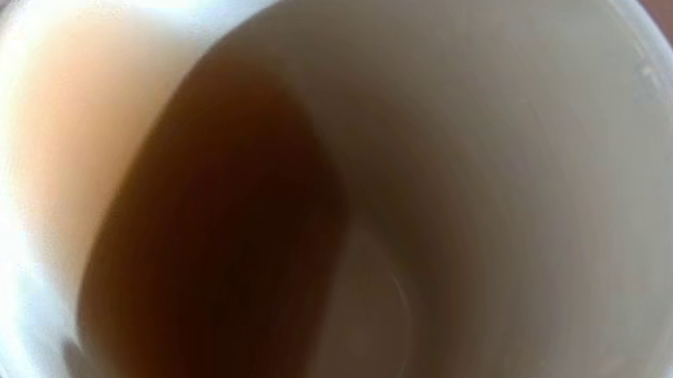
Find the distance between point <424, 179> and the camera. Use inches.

4.5 in.

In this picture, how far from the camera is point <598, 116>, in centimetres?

7.9 cm.

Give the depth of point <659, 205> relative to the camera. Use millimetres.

72 mm.

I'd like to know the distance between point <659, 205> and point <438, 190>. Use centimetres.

4.4 cm.

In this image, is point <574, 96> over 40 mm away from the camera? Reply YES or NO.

YES.

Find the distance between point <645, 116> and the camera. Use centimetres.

7.3 cm.

